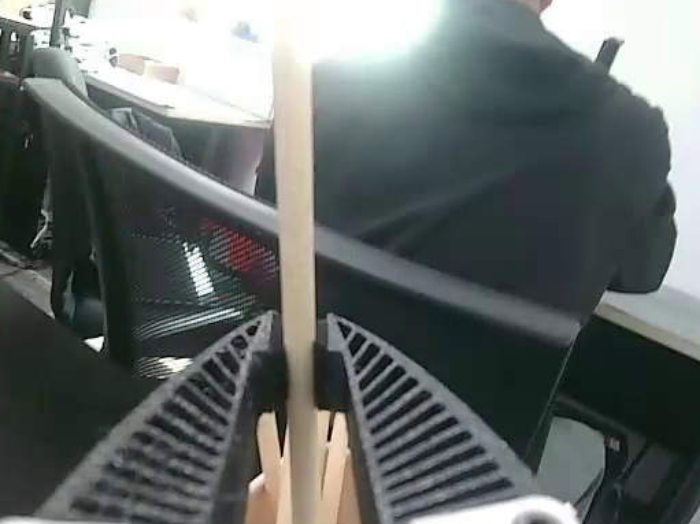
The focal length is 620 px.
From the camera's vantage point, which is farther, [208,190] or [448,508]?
[208,190]

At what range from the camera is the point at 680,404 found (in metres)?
1.240

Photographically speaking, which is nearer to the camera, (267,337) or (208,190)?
(267,337)

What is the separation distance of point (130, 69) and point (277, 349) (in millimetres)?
1738

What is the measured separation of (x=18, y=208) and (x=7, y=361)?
58.15 inches

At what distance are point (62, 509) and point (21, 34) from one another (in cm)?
167.1

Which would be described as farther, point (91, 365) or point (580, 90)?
point (580, 90)

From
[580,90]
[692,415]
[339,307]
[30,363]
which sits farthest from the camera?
[692,415]

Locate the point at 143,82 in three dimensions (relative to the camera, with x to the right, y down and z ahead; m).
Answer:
(-0.521, -0.452, 1.567)

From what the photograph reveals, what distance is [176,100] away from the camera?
150.2 cm

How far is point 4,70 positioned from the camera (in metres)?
1.502

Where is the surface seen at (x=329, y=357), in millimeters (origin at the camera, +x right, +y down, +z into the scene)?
(-4, 19, 123)

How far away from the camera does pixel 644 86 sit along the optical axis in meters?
1.441

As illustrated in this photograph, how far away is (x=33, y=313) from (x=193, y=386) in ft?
1.523

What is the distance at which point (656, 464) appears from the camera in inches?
51.42

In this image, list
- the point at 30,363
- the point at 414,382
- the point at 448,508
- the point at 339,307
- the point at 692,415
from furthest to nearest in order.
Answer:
the point at 692,415 > the point at 30,363 > the point at 339,307 > the point at 414,382 > the point at 448,508

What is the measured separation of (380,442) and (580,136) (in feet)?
1.773

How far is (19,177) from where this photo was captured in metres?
1.702

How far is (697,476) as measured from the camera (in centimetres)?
124.3

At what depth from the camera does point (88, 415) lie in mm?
418

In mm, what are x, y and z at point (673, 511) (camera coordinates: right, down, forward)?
(656, 506, 1273)

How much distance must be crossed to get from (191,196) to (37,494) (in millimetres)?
187

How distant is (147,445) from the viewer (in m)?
0.094
